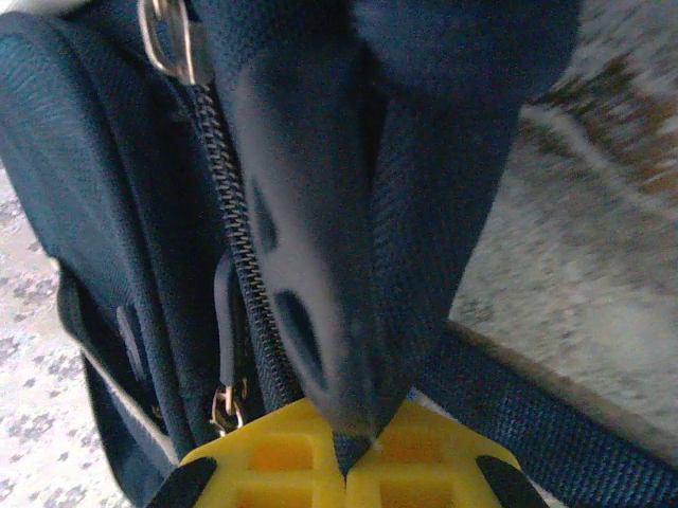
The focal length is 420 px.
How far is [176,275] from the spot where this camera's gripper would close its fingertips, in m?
0.051

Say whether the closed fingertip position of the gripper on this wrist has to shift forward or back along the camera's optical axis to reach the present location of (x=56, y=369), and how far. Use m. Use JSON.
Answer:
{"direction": "forward", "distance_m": 0.473}

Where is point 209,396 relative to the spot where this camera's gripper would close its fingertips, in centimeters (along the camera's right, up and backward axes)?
(-3.6, -0.3, -1.7)

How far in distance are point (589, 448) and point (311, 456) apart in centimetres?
4.9

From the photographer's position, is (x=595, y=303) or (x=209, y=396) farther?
(x=209, y=396)

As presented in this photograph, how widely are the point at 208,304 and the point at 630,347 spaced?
88 mm

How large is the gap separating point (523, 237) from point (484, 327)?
2.3 cm

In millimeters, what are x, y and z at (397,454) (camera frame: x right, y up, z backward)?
(10, -34, -70)

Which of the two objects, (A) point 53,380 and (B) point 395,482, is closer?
(B) point 395,482

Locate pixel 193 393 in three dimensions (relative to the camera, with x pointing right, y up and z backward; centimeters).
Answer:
(-3.9, -3.7, -10.9)

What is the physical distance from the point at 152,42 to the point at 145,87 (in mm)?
18

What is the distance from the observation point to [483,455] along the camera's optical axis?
2.48 inches

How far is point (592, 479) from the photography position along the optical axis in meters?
0.074

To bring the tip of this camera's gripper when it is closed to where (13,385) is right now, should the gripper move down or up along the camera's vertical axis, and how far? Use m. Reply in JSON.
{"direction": "down", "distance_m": 0.139}

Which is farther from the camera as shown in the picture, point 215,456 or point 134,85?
point 134,85

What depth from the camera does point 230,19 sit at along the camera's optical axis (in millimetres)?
52

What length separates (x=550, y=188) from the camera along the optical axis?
0.207ft

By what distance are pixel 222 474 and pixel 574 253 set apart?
0.062 meters

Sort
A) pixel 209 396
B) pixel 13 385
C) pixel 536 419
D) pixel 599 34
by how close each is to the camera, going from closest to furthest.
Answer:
pixel 599 34, pixel 536 419, pixel 209 396, pixel 13 385

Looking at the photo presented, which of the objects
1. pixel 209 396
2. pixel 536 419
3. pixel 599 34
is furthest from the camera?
pixel 209 396

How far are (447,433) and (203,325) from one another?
6.5 centimetres

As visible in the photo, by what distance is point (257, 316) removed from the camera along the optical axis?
8.2 cm

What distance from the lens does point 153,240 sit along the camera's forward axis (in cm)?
9.4

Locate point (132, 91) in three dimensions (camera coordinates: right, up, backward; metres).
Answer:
(-0.044, 0.034, -0.087)

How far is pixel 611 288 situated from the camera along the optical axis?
2.40 inches

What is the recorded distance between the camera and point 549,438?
0.079 m

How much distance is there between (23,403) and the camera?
545mm
